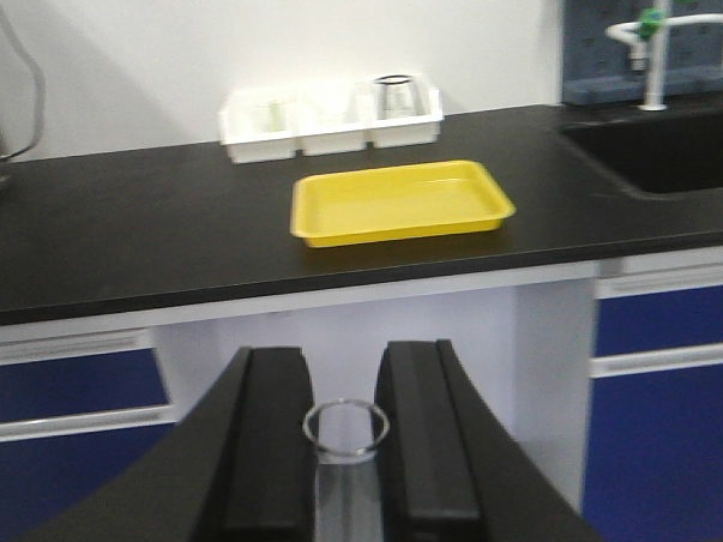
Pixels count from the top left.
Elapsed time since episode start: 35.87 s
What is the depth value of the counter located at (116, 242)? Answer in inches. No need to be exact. 38 inches
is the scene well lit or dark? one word lit
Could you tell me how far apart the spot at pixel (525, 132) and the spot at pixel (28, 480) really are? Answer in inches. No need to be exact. 46 inches
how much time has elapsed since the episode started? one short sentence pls 35.87 s have elapsed since the episode started.
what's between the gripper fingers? a silvery round-ended cylinder
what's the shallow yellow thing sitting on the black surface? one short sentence It's a yellow tray.
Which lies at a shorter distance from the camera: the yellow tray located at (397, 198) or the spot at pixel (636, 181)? The yellow tray located at (397, 198)
